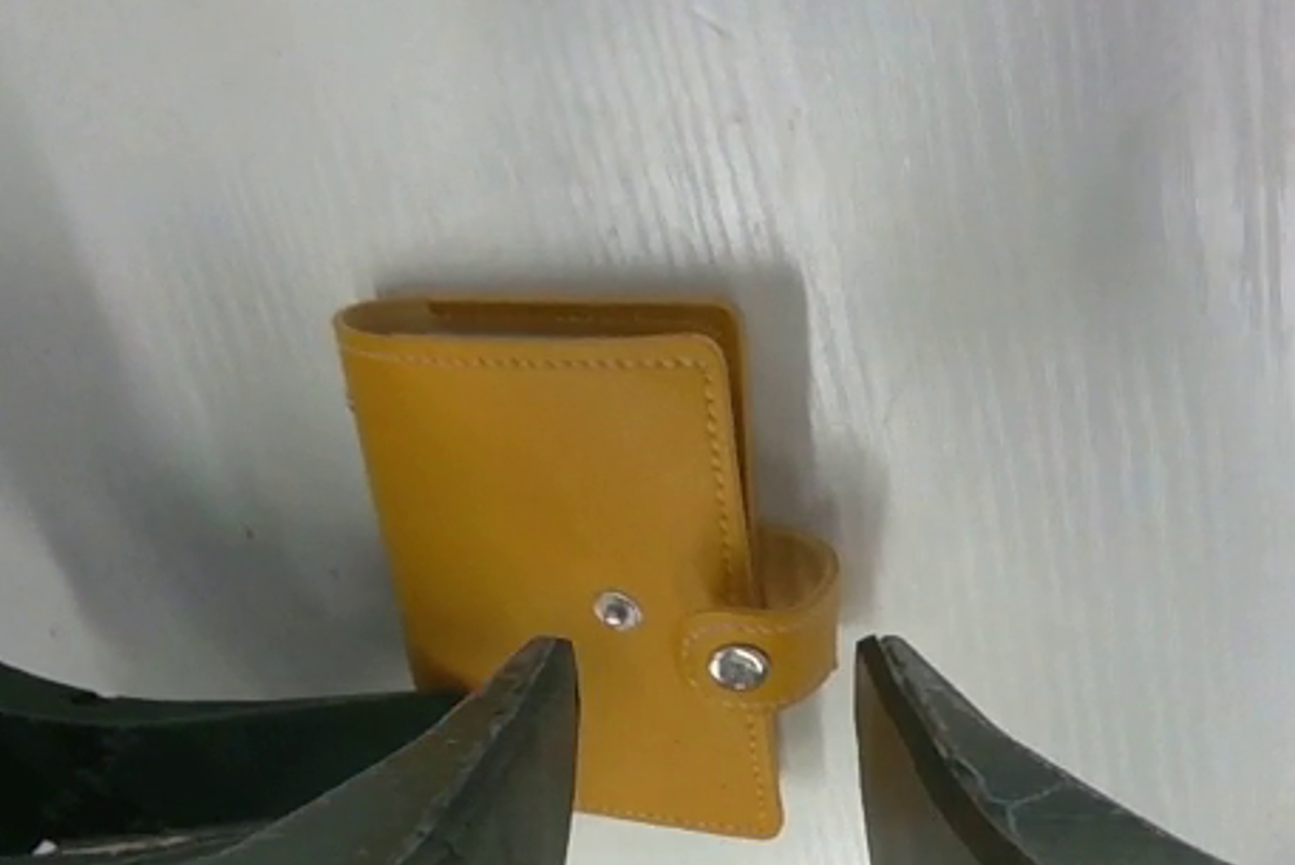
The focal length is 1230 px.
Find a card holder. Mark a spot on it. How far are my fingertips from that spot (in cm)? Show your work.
Where the fingertips would meet: pixel (711, 659), depth ≈ 15.0 cm
Card holder: pixel (551, 415), depth ≈ 19.9 cm
Ahead = object depth - fingertip depth = 19.9 - 15.0 = 4.9 cm
Right of the fingertips ≈ -2.7 cm
Down from the fingertips ≈ -3.4 cm
Total distance = √(ahead² + right² + down²) = √(4.9² + (-2.7)² + (-3.4)²) = 6.5 cm
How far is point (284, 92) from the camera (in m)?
0.213
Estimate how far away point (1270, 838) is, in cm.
22.3
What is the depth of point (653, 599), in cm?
21.3
